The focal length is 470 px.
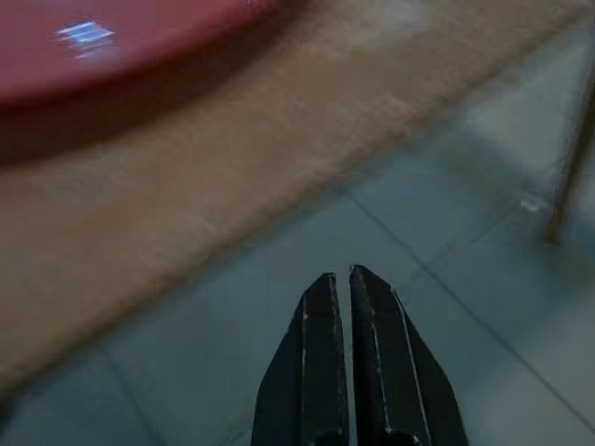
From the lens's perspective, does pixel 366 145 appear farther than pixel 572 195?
No

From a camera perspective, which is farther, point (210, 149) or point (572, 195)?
point (572, 195)

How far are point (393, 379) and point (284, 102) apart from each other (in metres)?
0.083

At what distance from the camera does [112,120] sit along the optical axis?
12.5cm

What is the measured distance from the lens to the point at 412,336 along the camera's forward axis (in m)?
0.082

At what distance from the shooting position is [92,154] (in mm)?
120

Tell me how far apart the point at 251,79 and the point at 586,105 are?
0.655 metres

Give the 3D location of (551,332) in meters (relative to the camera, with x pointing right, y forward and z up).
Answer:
(0.456, 0.816, -0.198)

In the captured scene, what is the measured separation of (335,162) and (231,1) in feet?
0.192

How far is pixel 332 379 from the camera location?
0.070m

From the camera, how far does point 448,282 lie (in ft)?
2.835

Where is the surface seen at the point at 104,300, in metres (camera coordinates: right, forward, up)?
(-0.041, 0.097, -0.017)

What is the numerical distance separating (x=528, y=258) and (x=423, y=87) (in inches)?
34.41

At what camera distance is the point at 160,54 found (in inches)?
4.90

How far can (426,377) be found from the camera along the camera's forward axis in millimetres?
75

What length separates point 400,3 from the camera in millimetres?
147

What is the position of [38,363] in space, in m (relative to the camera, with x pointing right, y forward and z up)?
(-0.051, 0.091, -0.028)

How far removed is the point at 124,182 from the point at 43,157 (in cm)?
2.4

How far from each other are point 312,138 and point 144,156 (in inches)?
1.72

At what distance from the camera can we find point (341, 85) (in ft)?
0.423
